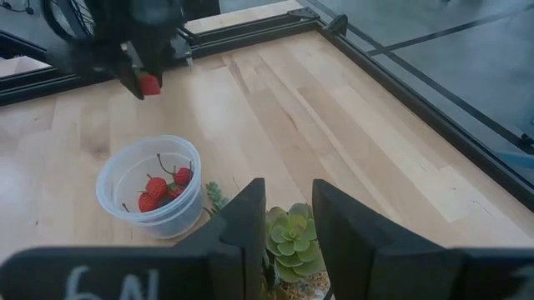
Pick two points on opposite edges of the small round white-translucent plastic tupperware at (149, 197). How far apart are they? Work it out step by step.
True span ≈ 10.8 cm
Endpoints: (149, 137), (149, 233)
Span in the image = 233 - 137 = 96 px
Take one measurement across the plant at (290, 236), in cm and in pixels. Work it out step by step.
True span ≈ 5.9 cm
Endpoints: (285, 211), (300, 279)
Span in the image = √((300 - 285)² + (279 - 211)²) = 70 px
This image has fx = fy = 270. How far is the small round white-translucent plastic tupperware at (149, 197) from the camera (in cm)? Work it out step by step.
Depth = focal length × true span / span in the image = 270 × 10.8 / 96 = 30.4 cm
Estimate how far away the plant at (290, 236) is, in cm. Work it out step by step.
Depth = focal length × true span / span in the image = 270 × 5.9 / 70 = 22.8 cm
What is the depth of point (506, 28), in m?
2.555
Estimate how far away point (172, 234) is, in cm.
29.2
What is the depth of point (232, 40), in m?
0.600
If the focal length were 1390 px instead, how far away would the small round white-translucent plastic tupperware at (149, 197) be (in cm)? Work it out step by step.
Depth = focal length × true span / span in the image = 1390 × 10.8 / 96 = 156.4 cm
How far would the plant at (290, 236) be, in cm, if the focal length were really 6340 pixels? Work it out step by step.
Depth = focal length × true span / span in the image = 6340 × 5.9 / 70 = 534.4 cm
